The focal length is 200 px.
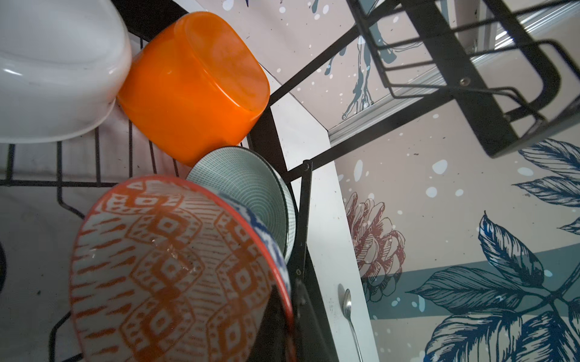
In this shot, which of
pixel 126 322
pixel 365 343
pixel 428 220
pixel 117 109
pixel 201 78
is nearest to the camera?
pixel 126 322

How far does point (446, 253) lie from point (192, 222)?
52.2 centimetres

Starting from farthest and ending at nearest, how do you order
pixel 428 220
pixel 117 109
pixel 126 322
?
pixel 428 220
pixel 117 109
pixel 126 322

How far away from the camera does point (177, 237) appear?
129 millimetres

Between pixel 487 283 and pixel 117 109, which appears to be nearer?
pixel 117 109

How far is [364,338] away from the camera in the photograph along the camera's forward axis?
15.11 inches

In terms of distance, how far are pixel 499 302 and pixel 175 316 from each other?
0.533 meters

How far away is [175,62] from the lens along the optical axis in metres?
0.144

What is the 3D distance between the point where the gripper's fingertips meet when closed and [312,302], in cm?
14.3

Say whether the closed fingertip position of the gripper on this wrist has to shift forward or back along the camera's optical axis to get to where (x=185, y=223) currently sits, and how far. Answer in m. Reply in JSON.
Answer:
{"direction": "forward", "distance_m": 0.031}

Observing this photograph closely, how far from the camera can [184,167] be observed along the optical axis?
19.4cm

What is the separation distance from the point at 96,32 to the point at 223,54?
0.248 feet

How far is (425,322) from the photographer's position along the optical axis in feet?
1.408

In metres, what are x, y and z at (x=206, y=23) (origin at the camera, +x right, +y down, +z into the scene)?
(-0.064, -0.114, 0.160)

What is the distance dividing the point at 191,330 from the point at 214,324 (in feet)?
0.045

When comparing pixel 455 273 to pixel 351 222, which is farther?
pixel 351 222

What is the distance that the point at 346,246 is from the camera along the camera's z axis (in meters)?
0.464

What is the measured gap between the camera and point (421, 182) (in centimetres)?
50.5

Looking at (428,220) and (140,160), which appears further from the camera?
(428,220)

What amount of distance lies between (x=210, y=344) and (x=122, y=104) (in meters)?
0.178

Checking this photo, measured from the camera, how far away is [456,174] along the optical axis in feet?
1.521

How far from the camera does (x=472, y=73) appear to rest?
13.9 cm

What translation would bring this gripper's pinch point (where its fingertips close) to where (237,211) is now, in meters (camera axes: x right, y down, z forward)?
(-0.019, -0.038, -0.015)

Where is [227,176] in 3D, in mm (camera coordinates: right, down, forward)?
(-53, -1, 176)

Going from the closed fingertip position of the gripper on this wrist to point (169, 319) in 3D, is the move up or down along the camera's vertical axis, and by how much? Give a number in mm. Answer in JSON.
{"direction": "down", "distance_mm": 31}

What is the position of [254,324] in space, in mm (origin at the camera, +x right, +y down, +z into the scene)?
(-20, 79, 117)

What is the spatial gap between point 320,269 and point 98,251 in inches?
12.32
